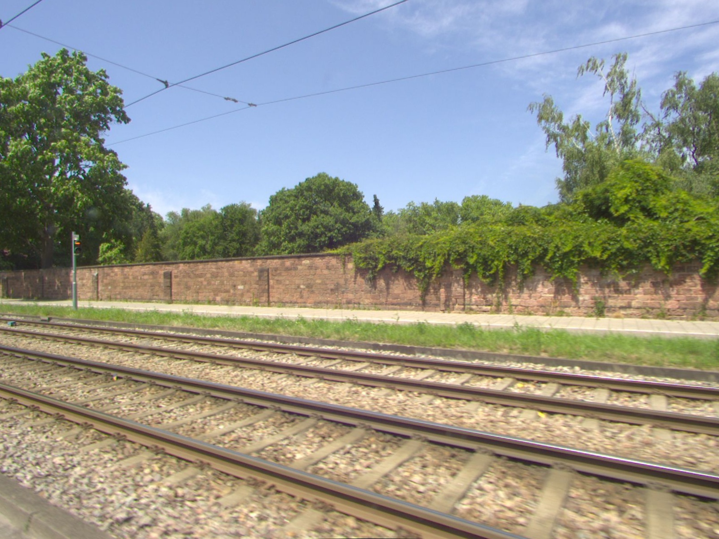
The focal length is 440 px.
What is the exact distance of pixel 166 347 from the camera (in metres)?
9.18

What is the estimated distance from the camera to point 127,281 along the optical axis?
25274 mm

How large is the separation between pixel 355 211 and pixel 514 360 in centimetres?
6519

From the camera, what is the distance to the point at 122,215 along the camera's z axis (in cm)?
3670

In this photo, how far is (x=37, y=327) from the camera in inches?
595

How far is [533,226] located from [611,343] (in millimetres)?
7241

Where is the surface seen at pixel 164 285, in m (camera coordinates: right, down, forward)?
(-10.21, 0.80, 23.28)

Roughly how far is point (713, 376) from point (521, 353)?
2618 millimetres

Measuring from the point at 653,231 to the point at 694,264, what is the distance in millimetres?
1239

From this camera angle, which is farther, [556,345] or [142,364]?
[142,364]

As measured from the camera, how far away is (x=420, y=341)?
28.5 ft

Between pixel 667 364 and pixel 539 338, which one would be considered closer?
pixel 667 364

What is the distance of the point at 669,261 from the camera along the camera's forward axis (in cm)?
1122

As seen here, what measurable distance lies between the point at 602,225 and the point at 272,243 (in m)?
59.2

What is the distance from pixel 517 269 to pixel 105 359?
11.0 m

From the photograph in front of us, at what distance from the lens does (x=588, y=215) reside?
44.5 feet

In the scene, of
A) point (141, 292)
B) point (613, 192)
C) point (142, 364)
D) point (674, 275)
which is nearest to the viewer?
point (142, 364)

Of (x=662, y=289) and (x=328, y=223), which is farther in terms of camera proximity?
(x=328, y=223)

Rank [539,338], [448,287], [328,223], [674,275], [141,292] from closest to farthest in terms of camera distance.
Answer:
[539,338] → [674,275] → [448,287] → [141,292] → [328,223]

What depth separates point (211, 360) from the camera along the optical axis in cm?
828

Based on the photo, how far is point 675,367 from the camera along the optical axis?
639cm

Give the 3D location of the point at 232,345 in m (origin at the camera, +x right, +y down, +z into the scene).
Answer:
(-2.95, 1.70, 10.24)

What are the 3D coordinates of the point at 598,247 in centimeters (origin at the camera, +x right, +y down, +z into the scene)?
(653, -57, 1197)
